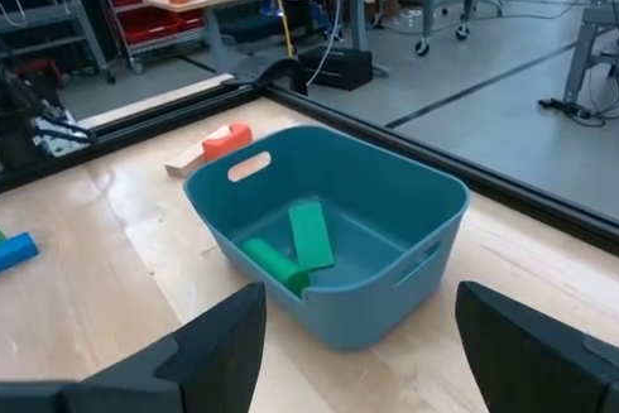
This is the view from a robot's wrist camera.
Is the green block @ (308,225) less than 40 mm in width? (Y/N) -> Y
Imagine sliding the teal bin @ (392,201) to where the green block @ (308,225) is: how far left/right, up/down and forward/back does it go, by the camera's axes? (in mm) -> Left by 71 mm, down by 20 mm and forward by 16 mm
